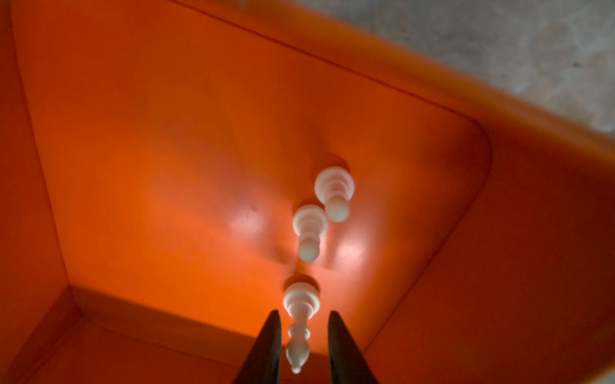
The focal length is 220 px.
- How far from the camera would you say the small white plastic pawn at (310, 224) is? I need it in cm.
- Approx. 8.9 cm
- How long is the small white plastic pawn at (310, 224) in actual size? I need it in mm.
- Approx. 22 mm
